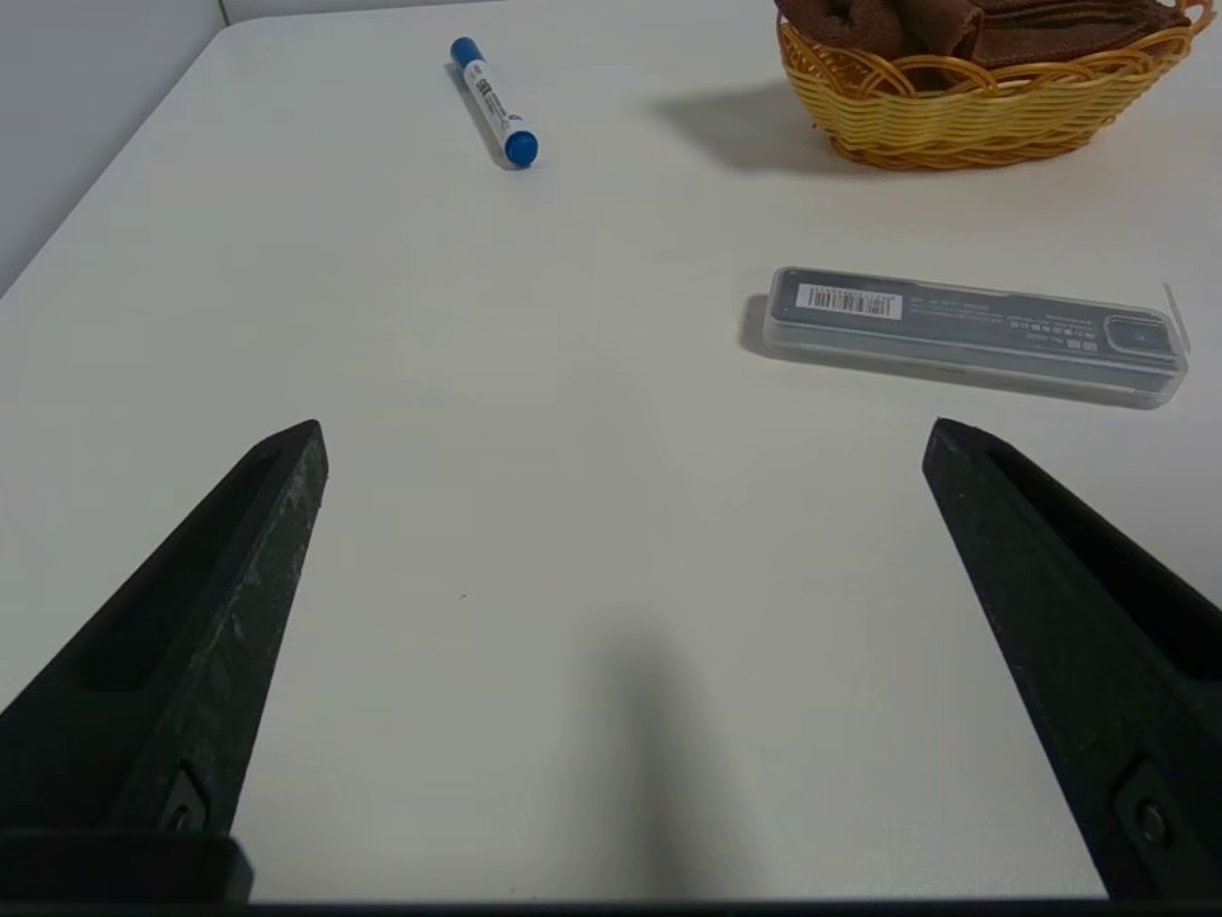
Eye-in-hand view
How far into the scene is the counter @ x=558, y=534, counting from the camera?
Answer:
approximately 0.242 meters
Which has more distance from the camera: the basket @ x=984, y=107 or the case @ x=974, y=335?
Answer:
the basket
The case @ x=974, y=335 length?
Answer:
approximately 0.129 meters
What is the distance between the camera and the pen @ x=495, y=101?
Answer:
approximately 0.416 meters
